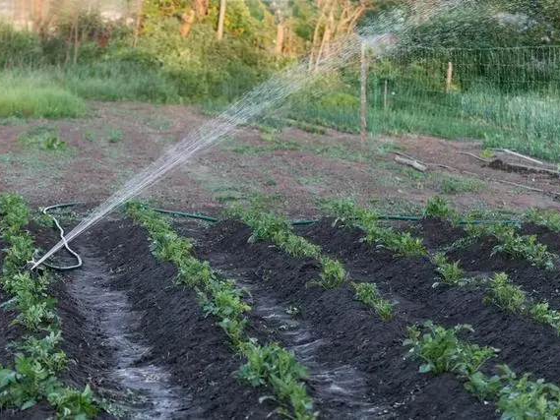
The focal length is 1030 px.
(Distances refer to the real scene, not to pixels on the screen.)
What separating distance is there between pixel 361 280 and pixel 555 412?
3860 mm

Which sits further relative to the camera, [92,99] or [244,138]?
[92,99]

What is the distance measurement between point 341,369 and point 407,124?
1311 cm

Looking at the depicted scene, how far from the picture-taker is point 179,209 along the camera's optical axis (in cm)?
1199

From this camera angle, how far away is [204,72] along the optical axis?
2401 cm

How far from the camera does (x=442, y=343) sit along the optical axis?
18.5 ft

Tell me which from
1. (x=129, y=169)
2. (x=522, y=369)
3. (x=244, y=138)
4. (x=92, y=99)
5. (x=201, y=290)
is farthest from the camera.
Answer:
(x=92, y=99)

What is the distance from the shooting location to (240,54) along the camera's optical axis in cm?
2618

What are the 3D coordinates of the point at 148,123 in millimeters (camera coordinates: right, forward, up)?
(-2385, 18691, 1566)

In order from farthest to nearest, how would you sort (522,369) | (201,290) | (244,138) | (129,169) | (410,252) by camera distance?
(244,138) > (129,169) > (410,252) > (201,290) > (522,369)

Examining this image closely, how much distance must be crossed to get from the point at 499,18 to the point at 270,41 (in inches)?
419

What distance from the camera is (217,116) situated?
810 inches

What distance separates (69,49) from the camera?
24.8 meters

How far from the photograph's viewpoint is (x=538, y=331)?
255 inches

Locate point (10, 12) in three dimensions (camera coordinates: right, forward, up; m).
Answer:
(-6.55, 25.09, 4.81)

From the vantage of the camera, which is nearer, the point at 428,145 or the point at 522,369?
the point at 522,369

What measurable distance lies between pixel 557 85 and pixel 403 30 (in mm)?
3816

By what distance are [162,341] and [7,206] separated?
4244mm

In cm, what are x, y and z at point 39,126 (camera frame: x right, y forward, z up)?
(-395, 1698, 138)

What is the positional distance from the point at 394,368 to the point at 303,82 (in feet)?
58.4

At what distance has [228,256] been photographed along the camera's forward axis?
9.68 meters

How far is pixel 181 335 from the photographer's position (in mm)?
6758
